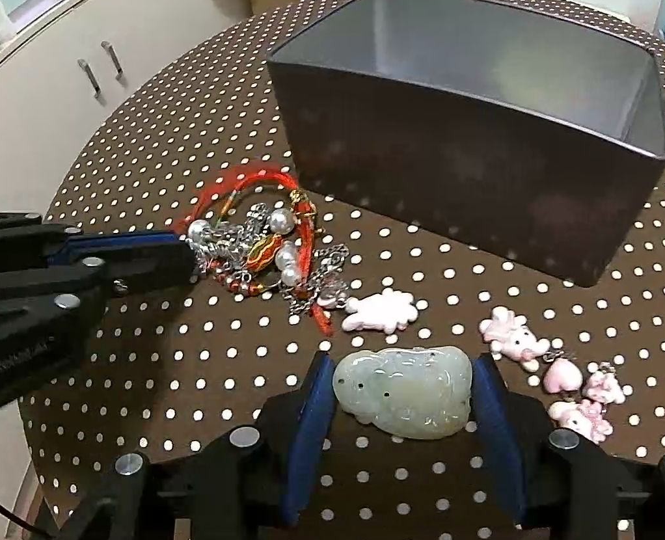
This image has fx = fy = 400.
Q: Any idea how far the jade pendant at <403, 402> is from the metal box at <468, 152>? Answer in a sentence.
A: The estimated distance from the metal box at <468, 152> to the jade pendant at <403, 402> is 8.0 centimeters.
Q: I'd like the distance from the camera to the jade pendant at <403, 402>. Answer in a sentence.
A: The camera is separated from the jade pendant at <403, 402> by 11.4 centimeters.
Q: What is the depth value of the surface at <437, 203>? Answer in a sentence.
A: The camera sees the surface at <437, 203> at a depth of 14.6 centimeters.
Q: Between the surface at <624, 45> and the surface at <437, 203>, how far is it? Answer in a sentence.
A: The surface at <437, 203> and the surface at <624, 45> sit about 11.6 centimeters from each other.
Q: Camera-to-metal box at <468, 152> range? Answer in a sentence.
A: Looking through the camera, the metal box at <468, 152> is about 11.8 centimeters away.
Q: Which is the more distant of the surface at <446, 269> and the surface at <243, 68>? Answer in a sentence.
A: In this photo, of the surface at <446, 269> and the surface at <243, 68>, the more distant one is the surface at <243, 68>.
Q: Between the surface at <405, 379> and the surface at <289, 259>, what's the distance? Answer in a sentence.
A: The surface at <289, 259> lies at a distance from the surface at <405, 379> of about 6.4 centimeters.
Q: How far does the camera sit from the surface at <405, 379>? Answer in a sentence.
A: The distance between the lens and the surface at <405, 379> is 11.6 centimeters.
